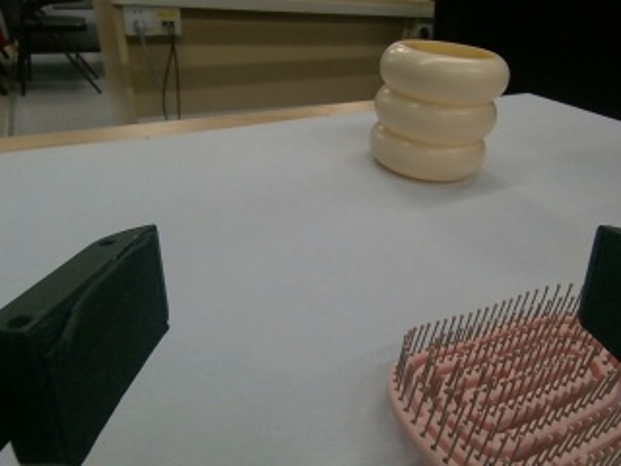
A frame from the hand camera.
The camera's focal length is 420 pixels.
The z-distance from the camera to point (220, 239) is 27 centimeters.
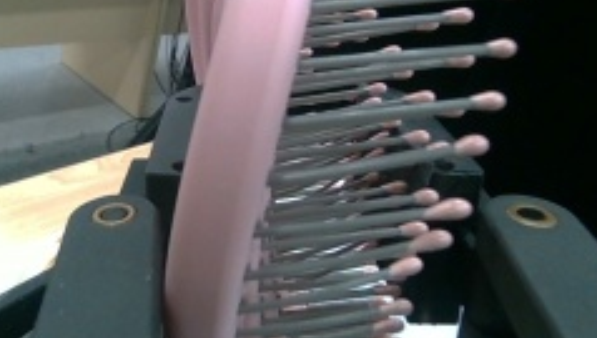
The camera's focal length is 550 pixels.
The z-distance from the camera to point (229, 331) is 7 centimeters.
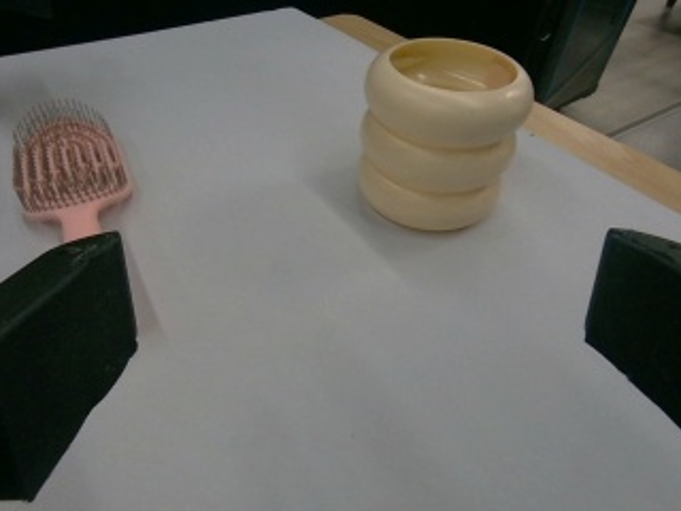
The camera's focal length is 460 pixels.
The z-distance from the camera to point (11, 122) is 39 centimeters.
